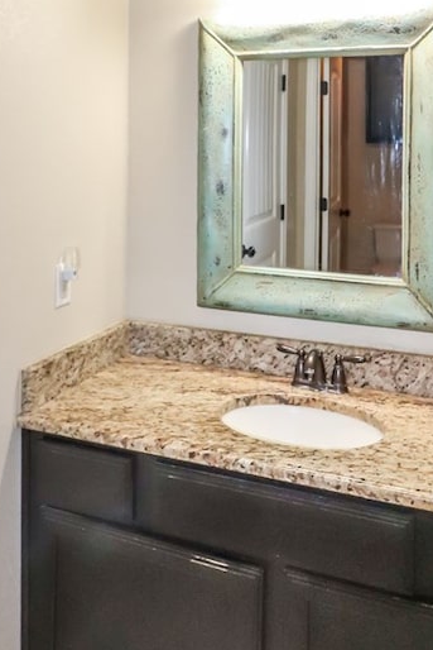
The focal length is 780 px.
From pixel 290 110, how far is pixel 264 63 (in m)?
0.15

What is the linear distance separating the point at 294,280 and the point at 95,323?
565 millimetres

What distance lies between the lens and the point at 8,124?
1.68 m

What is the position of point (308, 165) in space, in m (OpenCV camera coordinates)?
(0.24, -0.43, 2.09)

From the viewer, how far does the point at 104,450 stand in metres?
1.74

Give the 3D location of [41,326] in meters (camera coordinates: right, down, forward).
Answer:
(-0.43, 0.00, 1.89)

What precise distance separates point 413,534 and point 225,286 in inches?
36.5

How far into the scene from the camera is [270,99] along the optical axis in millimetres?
2098

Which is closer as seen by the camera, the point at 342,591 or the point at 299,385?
the point at 342,591

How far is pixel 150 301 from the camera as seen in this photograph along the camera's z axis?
91.2 inches

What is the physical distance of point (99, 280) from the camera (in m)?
2.17

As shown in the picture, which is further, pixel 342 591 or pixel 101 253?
pixel 101 253

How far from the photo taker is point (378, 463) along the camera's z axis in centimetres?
158

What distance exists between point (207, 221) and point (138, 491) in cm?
82

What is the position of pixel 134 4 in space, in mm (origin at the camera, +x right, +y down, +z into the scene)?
(-237, -924, 2203)

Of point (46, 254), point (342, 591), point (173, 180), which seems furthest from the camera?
point (173, 180)

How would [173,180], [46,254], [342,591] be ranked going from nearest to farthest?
[342,591] → [46,254] → [173,180]

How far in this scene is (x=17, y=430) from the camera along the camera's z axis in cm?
182

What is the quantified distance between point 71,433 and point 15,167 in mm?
614

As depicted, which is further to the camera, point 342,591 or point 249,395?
point 249,395

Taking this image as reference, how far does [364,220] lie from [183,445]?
80 cm

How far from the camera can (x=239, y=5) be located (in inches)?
81.7

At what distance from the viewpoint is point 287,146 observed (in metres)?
2.10
